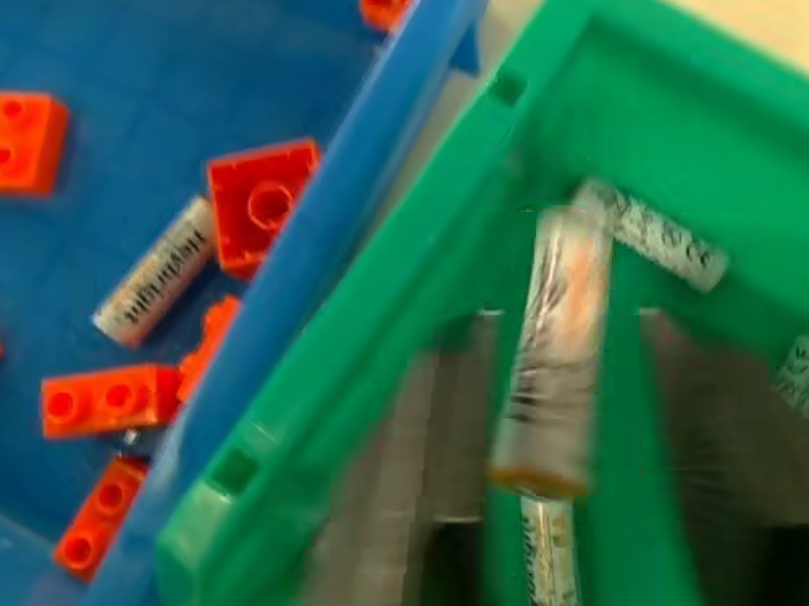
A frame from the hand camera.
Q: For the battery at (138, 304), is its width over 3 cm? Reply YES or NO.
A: NO
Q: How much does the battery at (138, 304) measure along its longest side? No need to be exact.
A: 5 cm
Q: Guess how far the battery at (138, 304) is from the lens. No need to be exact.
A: 19 cm
